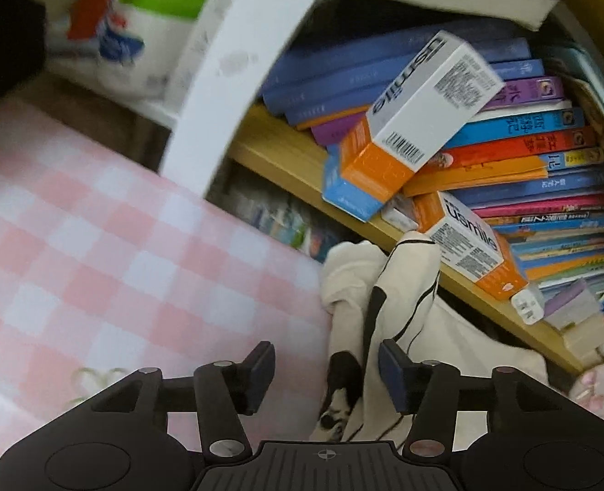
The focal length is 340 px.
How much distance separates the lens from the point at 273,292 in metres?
0.216

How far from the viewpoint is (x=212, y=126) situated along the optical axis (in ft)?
0.653

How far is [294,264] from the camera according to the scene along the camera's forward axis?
24.3 centimetres

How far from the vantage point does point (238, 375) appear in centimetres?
9.8

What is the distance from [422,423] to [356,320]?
4.53 inches

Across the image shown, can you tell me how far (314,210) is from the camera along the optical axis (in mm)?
329

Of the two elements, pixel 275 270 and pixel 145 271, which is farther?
pixel 275 270

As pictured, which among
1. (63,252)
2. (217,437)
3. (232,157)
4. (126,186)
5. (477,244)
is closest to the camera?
(217,437)

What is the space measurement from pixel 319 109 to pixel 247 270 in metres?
0.147

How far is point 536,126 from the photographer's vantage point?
24.2 centimetres

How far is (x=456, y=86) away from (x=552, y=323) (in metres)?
0.376

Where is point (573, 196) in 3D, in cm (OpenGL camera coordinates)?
(28.6, 5.8, -27.7)

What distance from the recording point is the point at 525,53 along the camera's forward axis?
8.21 inches

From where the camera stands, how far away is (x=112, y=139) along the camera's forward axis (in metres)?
0.228

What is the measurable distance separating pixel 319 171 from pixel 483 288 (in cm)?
19.9

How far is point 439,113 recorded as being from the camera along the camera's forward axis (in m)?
0.186

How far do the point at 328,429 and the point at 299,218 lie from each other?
0.200 m

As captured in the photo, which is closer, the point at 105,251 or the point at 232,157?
the point at 105,251

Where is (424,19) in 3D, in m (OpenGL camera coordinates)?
(0.094, 0.183, -0.217)

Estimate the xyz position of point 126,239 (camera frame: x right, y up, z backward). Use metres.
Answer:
(-0.102, 0.005, -0.180)

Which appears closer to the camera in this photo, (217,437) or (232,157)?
(217,437)

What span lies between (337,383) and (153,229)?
13.9 cm

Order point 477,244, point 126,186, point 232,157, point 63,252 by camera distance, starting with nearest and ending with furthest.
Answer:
point 63,252, point 126,186, point 232,157, point 477,244
